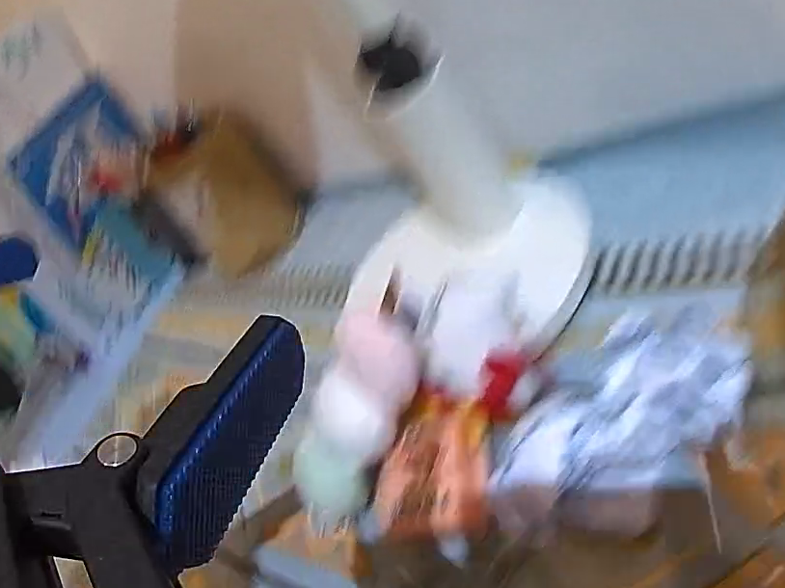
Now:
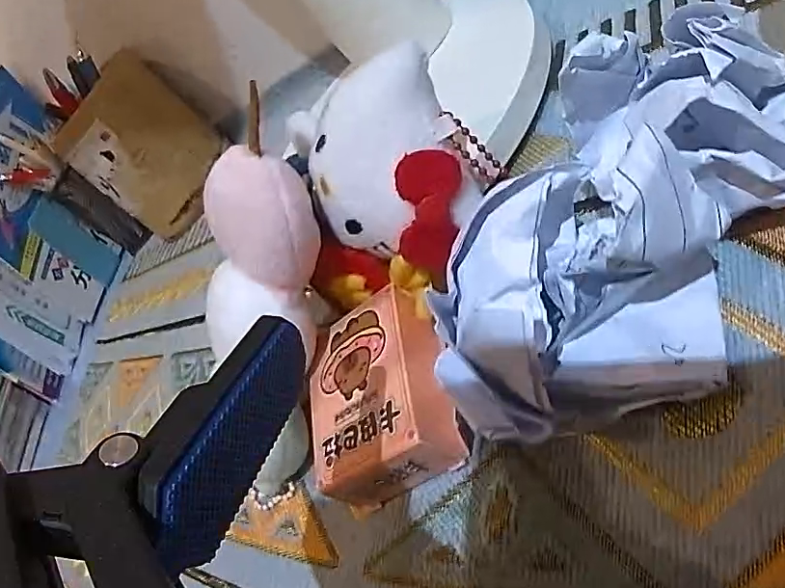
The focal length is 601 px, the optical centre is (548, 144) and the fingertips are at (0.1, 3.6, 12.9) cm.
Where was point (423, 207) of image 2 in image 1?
[494, 384]
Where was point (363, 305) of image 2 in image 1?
[433, 424]
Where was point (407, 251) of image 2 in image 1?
[475, 404]
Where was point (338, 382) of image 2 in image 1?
[407, 467]
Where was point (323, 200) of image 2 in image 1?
[425, 361]
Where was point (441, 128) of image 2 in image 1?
[516, 336]
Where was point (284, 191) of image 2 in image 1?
[403, 355]
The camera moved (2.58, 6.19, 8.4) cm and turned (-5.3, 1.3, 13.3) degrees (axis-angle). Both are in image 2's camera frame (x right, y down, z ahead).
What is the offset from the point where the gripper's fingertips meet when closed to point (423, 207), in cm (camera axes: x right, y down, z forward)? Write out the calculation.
Same point in image 1: (494, 384)
Lens distortion: too large to triangulate
Estimated depth ≈ 15.0 cm
Right of the camera = (x − centre x) × depth ÷ focal length = (423 − 548) × 15.0 ÷ 601 = -3.1 cm
Down from the camera = (y − centre y) × depth ÷ focal length = (207 − 144) × 15.0 ÷ 601 = 1.6 cm
Offset = (right, down, depth) − fingertips = (-3.1, 1.6, 15.0) − (0.1, 3.6, 12.9) = (-3.2, -2.0, 2.1) cm
Would the fingertips close on that exact spot? no
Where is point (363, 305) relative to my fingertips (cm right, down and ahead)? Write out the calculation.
Same point in image 1: (433, 424)
Lens distortion: noticeable, but triangulation still works here
With the camera's turn undone = (433, 424) rotated by (5.3, -1.3, -13.3) degrees = (483, 380)
Shift in x = 483 − 363 = 120 px
Pixels from centre = 483 − 548 = -65 px
Depth = (focal length × move right − pixels from centre × move ahead) ÷ shift = (601 × 2.58 − (-65) × 8.4) ÷ 120 = (1550.58 − (-546)) ÷ 120 = 2096.58 ÷ 120 = 17.5 cm
Right of the camera ≈ -5.8 cm
Down from the camera ≈ 5.0 cm
Offset = (right, down, depth) − fingertips = (-5.8, 5.0, 17.5) − (0.1, 3.6, 12.9) = (-5.9, 1.4, 4.6) cm
Would the fingertips close on that exact spot? no
